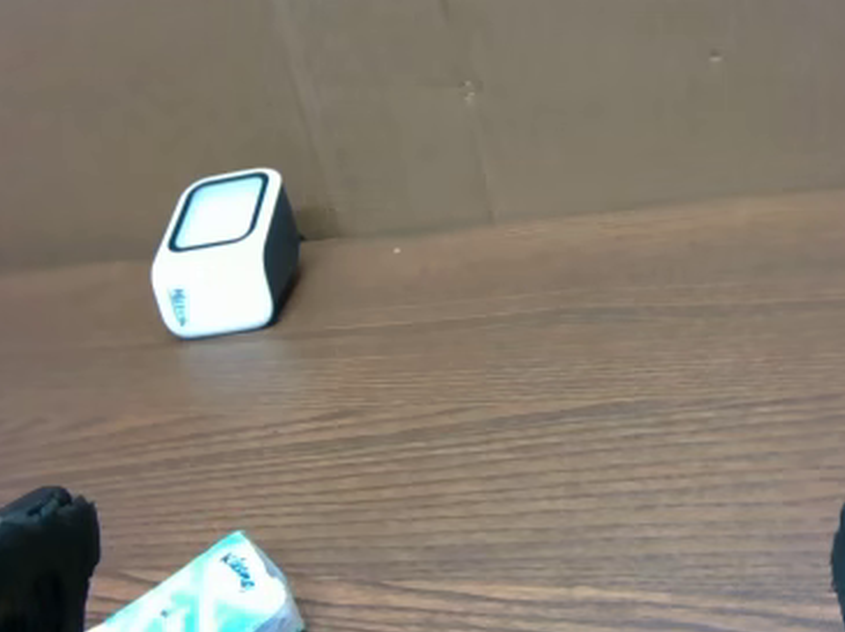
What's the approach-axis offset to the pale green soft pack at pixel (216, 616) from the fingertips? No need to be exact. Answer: 5 in
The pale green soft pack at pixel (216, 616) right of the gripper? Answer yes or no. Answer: No
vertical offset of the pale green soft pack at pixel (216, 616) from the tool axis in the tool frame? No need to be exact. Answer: Down by 7 in
